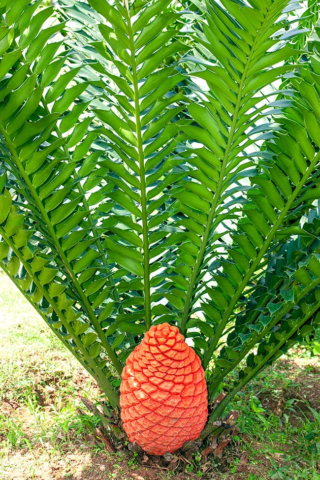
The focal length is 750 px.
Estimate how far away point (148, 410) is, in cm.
211.2
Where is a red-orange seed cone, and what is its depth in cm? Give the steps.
Pixel: (163, 392)
Edges: (161, 454), (165, 323)
Span in pixels = sqrt((165 - 161)^2 + (454 - 323)^2) = 131 px
True span: about 37.0 cm
Depth = focal length * true span / span in pixels = 750 * 37.0 / 131 = 211.8 cm
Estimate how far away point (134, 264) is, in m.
2.21
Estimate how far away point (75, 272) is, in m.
2.22
